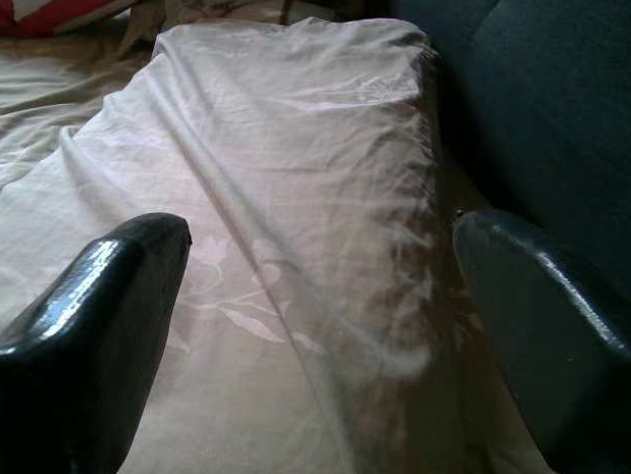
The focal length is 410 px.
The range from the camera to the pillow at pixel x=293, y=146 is 0.326 m.
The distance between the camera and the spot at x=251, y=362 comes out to 0.185 m.
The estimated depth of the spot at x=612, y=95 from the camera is 0.301 m.
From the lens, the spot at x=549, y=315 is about 0.068 m away.
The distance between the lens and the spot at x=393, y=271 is 0.231 m.
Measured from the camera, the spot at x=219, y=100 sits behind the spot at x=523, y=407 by 0.322 m.
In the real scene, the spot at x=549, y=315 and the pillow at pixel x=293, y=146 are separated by 0.278 m, point to point.
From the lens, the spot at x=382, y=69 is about 0.417 m away.
